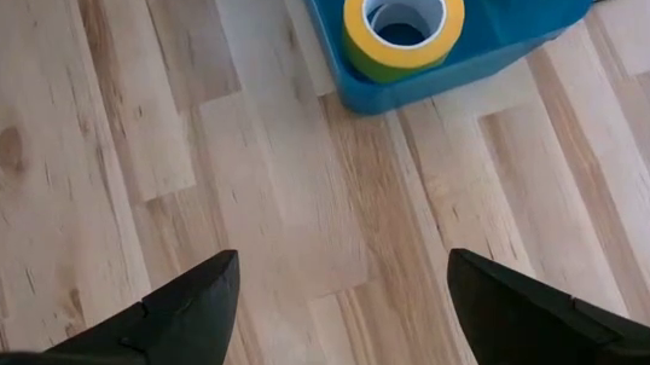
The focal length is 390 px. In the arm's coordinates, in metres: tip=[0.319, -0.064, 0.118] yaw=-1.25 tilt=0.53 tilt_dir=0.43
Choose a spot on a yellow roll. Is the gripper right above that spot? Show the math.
Yellow roll: at (417, 3)
Where the gripper would land: (345, 265)
Gap right in the image ≈ 0.041 m
Gap up in the image ≈ 0.141 m
Image right, in the arm's axes = (cos(yaw), sin(yaw)) = (cos(-1.25), sin(-1.25)) = (0.315, -0.949)
Image up, in the arm's axes = (-sin(yaw), cos(yaw)) = (0.949, 0.315)
Move = gap right × image right + gap up × image up = 0.041 × (0.315, -0.949) + 0.141 × (0.949, 0.315) = (0.147, 0.006) m
Goal = tip + move = (0.319, -0.064) + (0.147, 0.006) = (0.466, -0.058) m
Length of the move = √(0.147² + 0.006²) = 0.147 m
Lined up (within 0.02 m)? 0.147 ≥ 0.02, so no
